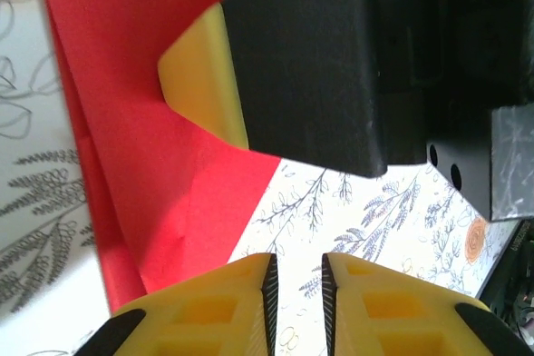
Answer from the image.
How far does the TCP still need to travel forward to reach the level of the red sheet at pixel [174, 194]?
Around 2.9 cm forward.
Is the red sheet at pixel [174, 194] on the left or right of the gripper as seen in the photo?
Left.
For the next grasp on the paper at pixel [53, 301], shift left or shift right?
left
